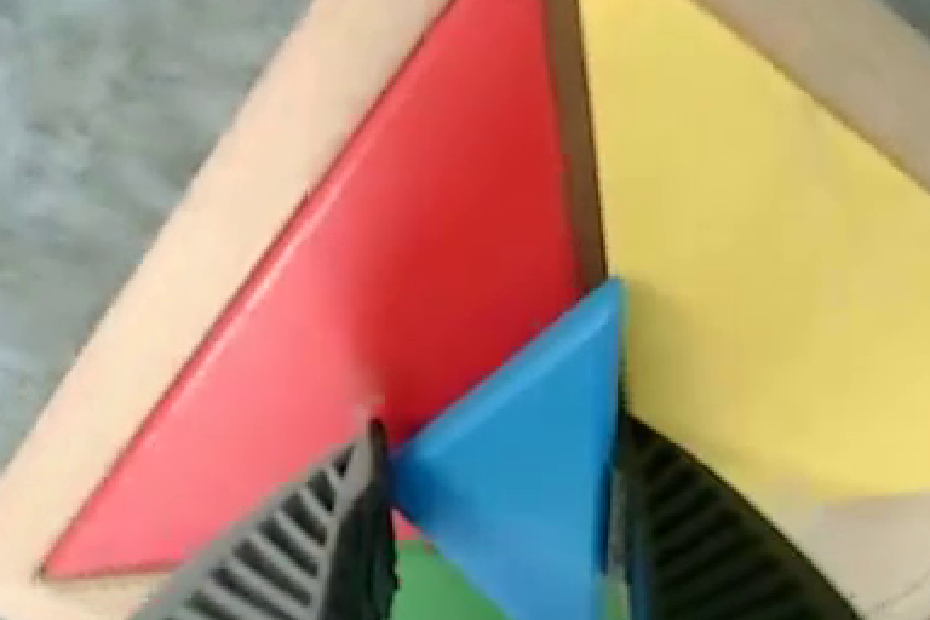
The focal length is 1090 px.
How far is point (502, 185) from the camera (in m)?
0.11
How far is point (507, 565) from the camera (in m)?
0.12
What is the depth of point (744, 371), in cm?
12.4
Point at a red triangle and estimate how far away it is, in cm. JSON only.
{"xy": [425, 265], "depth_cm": 11.6}
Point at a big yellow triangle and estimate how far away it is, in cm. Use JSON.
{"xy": [834, 340], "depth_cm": 12.2}
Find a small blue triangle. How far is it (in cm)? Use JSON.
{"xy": [504, 478], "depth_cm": 11.9}
